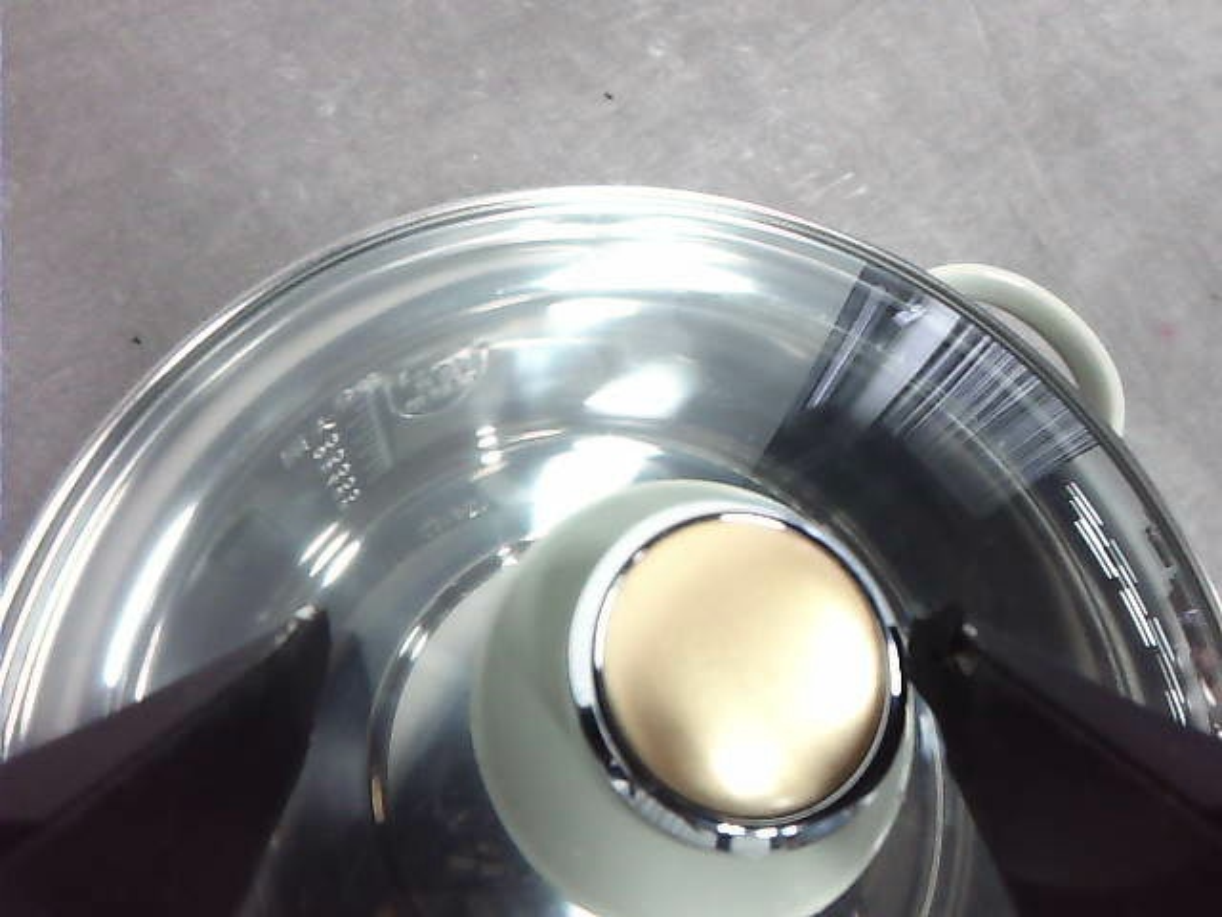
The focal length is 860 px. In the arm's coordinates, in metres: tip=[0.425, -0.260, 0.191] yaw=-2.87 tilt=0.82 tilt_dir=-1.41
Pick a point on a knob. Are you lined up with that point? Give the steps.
Knob: pixel (739, 671)
Going straight down, the gripper lands at: (624, 634)
Error right in the image: about 0.013 m
Error up in the image: about -0.009 m
Image right, in the arm's axes = (cos(yaw), sin(yaw)) = (cos(-2.87), sin(-2.87)) = (-0.963, -0.268)
Image up, in the arm's axes = (-sin(yaw), cos(yaw)) = (0.268, -0.963)
Move = error right * image right + error up * image up = 0.013 * (-0.963, -0.268) + (-0.009) * (0.268, -0.963) = (-0.015, 0.005) m
New position = tip + move = (0.425, -0.260) + (-0.015, 0.005) = (0.410, -0.255) m
Length of the move = sqrt((-0.015)^2 + 0.005^2) = 0.016 m
Lined up (within 0.02 m)? 0.016 < 0.02, so yes
